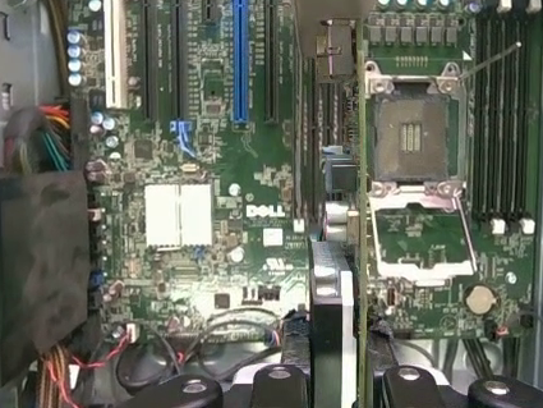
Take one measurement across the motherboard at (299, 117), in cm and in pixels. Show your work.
True size ≈ 31.0 cm
Edges: (79, 121), (537, 113)
Size in the image = √((537 - 79)² + (121 - 113)²) = 458 px
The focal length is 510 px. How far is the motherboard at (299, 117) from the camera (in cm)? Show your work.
Distance = focal length × true size / size in the image = 510 × 31.0 / 458 = 34.5 cm
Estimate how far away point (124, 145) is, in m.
0.339
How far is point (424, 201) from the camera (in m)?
0.340
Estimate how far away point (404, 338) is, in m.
0.357
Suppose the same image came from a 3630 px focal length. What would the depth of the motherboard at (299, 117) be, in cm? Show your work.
Distance = focal length × true size / size in the image = 3630 × 31.0 / 458 = 245.7 cm
